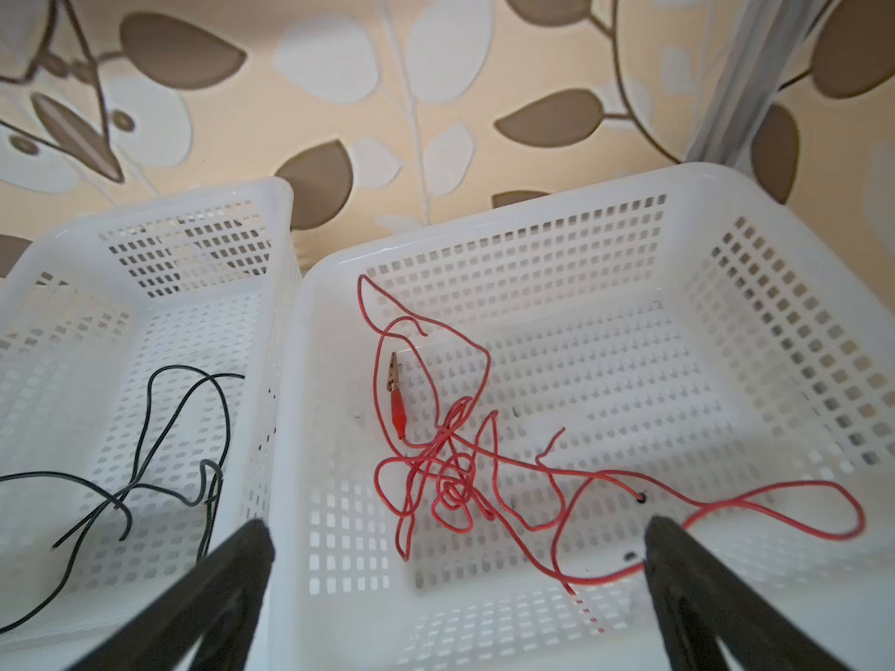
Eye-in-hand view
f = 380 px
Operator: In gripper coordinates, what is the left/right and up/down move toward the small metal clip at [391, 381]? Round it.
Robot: 6 cm to the left, then 11 cm down
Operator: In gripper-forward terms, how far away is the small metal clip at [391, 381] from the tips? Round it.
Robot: ~22 cm
